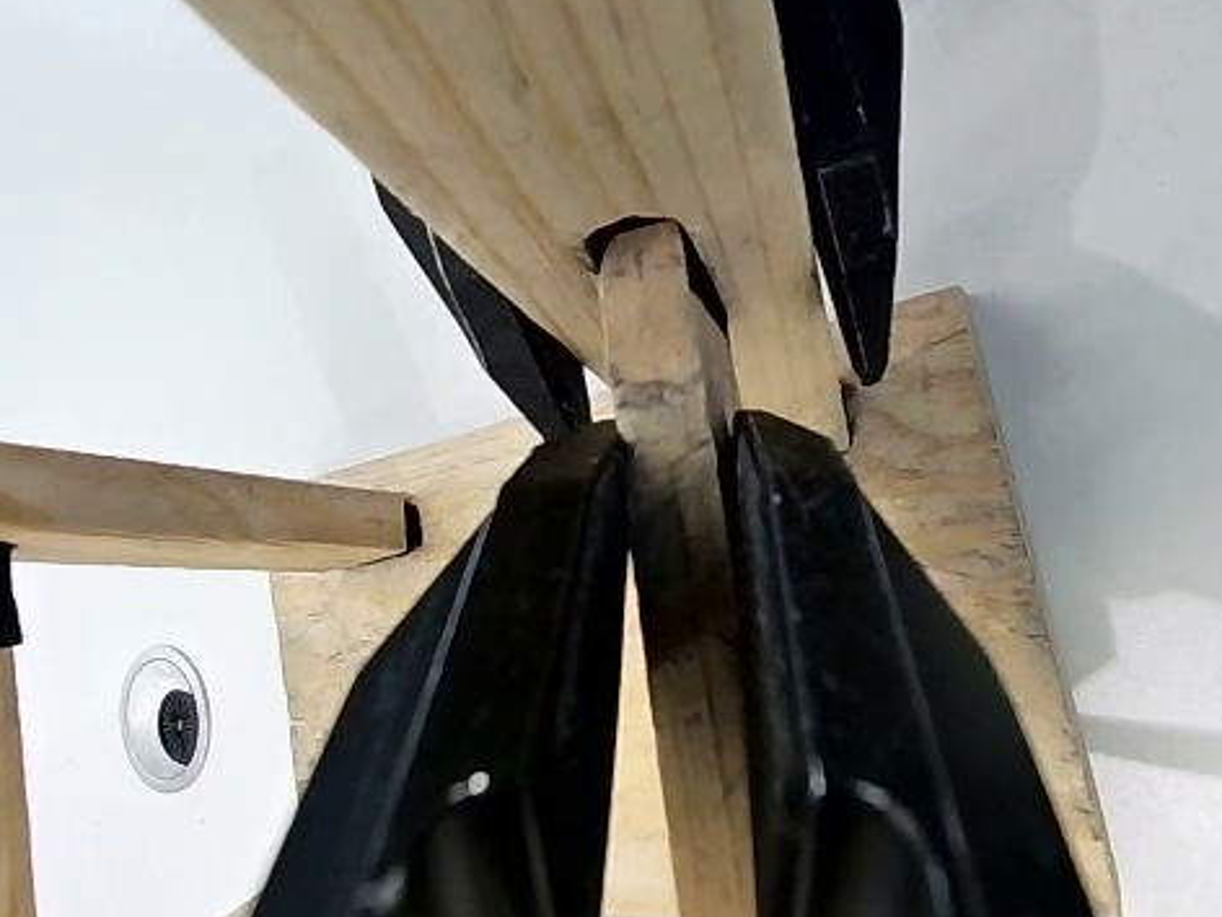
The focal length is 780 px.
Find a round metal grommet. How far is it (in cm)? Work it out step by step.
Position in the image: (164, 698)
Endpoints: (164, 646), (164, 791)
Size in the image = 791 - 646 = 145 px
Real size: about 5.5 cm
Depth = focal length * real size / size in the image = 780 * 5.5 / 145 = 29.6 cm
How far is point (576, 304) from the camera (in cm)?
10.2
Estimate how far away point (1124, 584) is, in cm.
17.2
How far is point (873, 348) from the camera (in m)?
0.129
